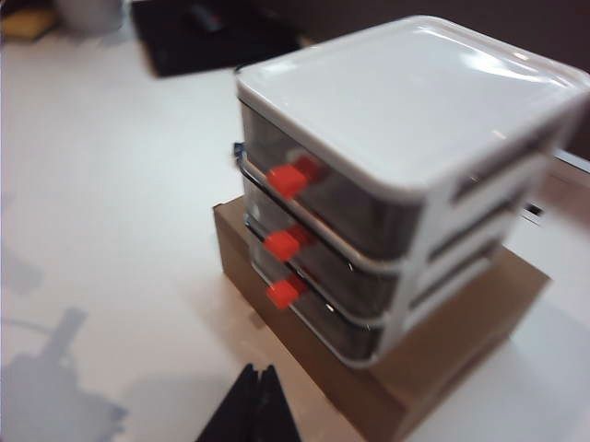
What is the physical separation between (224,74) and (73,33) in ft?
1.218

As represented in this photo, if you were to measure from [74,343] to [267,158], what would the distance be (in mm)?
288

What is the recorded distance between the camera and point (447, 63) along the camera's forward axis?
239mm

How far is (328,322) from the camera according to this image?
10.38 inches

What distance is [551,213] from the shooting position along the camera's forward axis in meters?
0.516

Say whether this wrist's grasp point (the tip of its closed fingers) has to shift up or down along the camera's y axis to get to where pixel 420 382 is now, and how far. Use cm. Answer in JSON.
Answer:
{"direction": "down", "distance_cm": 6.6}

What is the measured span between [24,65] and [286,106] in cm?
79.0

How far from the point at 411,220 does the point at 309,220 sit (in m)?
0.058

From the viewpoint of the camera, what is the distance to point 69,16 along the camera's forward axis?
842 mm

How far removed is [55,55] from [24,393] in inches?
26.89

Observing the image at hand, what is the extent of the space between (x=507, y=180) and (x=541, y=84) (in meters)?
0.052

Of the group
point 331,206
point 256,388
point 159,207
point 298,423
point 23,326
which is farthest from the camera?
point 159,207

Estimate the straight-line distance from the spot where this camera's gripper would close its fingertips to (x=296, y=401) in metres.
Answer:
0.277

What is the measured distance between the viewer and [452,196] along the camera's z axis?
0.187 meters

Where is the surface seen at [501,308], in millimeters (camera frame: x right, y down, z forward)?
(147, 65, 307)

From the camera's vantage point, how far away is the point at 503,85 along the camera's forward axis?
0.220m

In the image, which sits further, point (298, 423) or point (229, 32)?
point (229, 32)

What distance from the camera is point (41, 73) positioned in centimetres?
74.7

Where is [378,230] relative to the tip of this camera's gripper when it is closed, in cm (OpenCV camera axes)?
(4.3, -3.2, 8.4)

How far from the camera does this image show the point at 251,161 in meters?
0.236

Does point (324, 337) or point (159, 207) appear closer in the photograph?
point (324, 337)

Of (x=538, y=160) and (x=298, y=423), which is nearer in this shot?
(x=538, y=160)

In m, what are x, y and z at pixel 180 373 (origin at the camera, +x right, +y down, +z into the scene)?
(-0.104, 0.133, 0.364)

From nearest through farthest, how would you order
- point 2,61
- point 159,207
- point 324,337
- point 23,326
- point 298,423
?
point 324,337, point 298,423, point 23,326, point 159,207, point 2,61

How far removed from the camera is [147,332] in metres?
0.392

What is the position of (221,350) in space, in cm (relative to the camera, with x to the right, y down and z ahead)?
(-7.1, 11.8, 38.0)

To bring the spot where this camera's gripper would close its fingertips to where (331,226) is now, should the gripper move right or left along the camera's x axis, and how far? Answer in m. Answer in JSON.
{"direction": "right", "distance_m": 0.024}
